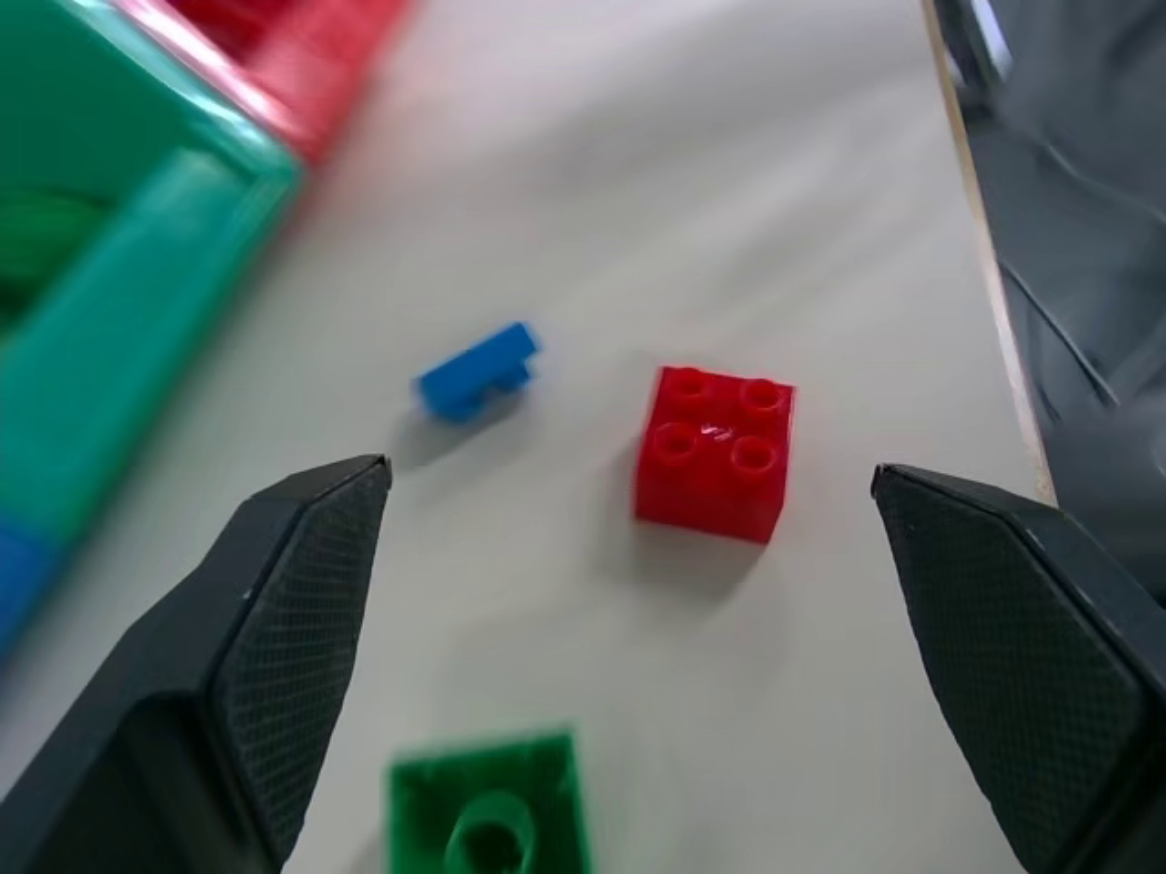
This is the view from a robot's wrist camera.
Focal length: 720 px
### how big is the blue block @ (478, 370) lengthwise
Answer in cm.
3.3cm.

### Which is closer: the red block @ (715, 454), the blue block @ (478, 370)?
The red block.

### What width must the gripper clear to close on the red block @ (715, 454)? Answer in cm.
3.2cm.

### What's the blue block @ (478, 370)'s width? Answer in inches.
0.6in.

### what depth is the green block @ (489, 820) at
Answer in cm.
11.4cm.

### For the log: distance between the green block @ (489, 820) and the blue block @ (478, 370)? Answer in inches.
4.1in.

